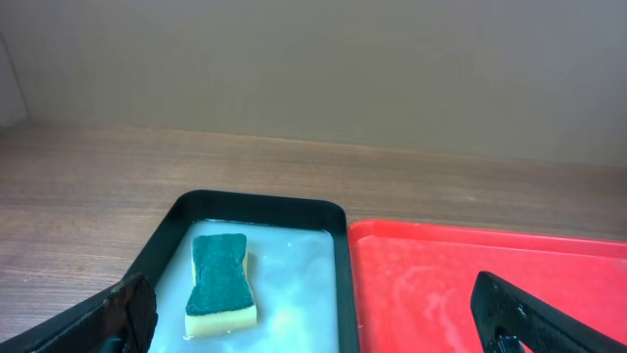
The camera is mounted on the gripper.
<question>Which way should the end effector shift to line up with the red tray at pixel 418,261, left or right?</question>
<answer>That's right.</answer>
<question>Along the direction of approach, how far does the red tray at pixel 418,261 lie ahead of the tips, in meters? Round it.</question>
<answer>Roughly 0.21 m ahead of the tips.</answer>
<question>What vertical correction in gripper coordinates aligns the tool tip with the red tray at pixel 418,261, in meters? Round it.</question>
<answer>Shift 0.17 m down.</answer>
